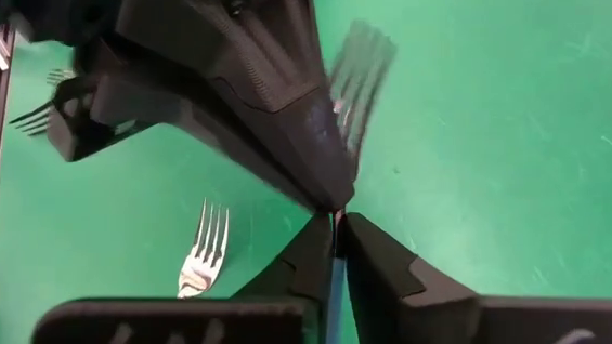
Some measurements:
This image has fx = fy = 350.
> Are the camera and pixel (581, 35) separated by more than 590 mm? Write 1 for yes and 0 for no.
0
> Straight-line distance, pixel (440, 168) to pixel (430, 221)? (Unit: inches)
~1.5 in
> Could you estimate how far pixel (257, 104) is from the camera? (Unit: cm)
Around 9.6 cm.
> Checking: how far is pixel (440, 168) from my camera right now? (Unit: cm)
23.7 cm, roughly.
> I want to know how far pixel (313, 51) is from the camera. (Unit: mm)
100 mm or so.
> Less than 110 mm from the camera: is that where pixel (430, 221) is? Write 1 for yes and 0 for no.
0
